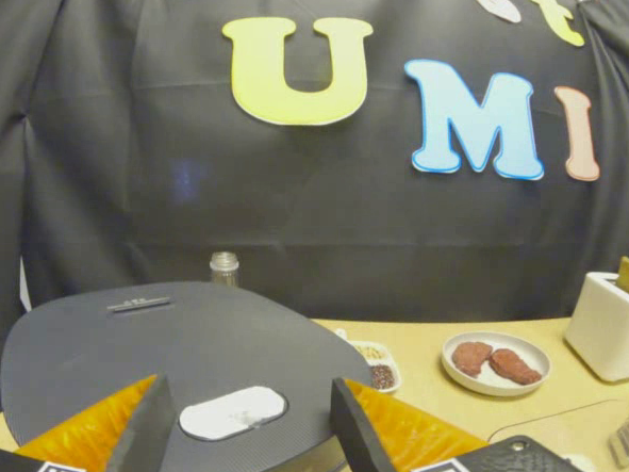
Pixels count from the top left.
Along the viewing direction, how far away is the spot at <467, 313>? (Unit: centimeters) 80.2
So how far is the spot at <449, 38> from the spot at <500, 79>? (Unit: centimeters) 17.8
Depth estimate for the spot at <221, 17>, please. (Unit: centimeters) 66.2
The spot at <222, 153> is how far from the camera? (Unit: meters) 0.701
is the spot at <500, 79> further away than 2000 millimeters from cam No
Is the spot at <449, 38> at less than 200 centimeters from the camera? Yes
